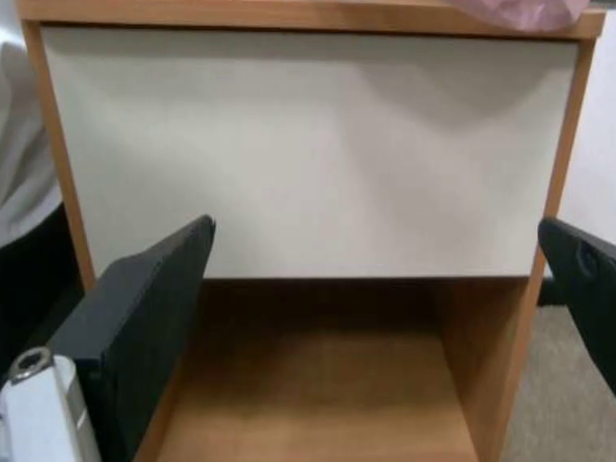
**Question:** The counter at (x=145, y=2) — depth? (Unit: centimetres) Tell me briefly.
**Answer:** 23.9 cm or so.

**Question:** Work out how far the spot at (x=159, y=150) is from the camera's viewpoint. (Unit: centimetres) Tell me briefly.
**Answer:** About 28.3 cm.

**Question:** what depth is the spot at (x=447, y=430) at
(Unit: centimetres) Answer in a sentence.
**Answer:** The camera is 47.1 cm from the spot at (x=447, y=430).

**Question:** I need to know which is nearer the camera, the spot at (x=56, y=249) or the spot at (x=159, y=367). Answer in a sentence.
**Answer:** The closer one is the spot at (x=159, y=367).

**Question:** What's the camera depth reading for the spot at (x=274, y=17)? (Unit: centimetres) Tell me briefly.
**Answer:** 23.8 cm or so.

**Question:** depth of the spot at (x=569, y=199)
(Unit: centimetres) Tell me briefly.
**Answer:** Depth: 65.2 cm.

